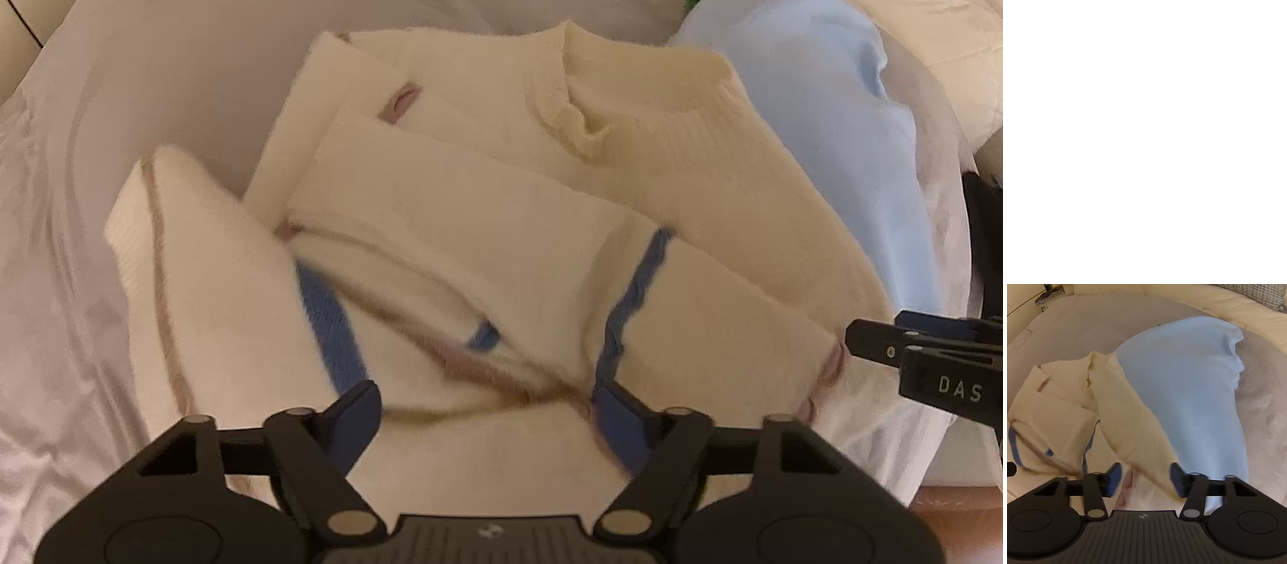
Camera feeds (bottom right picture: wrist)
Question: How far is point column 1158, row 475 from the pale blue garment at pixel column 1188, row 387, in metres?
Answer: roughly 0.116 m

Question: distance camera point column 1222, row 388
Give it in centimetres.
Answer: It's about 20.2 cm away.

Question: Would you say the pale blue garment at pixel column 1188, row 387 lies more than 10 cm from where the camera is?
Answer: Yes.

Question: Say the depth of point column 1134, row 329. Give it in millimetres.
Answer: Roughly 377 mm.

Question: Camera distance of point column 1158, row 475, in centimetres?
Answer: Estimated at 17.2 cm.

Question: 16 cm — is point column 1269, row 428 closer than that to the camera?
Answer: No.

